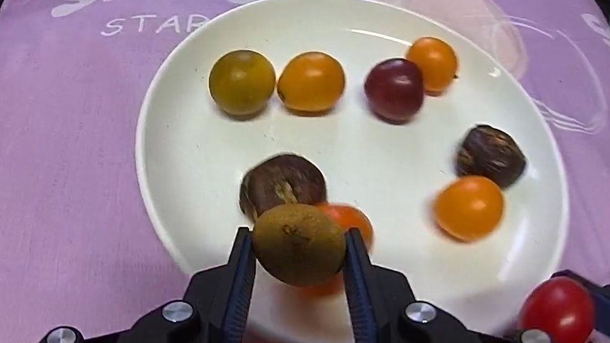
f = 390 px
> Which image direction, left or right, takes a centred tool away from the white plate @ (193, 155)?
right
> To make 'the brown fruit @ (297, 243) is ___ the camera than the dark round fruit @ (395, 84)' true, which would you put in the blank, farther from or closer to?
closer to
> A card covers exactly one half of the image, right or left. Which half must it be if the part of the white plate @ (193, 155) is showing?
right
> Suppose the brown fruit @ (297, 243) and the dark round fruit @ (395, 84) were shifted, keeping their distances from the camera, so it looked straight through both. Which would be in front, the dark round fruit @ (395, 84) or the brown fruit @ (297, 243)?
the brown fruit
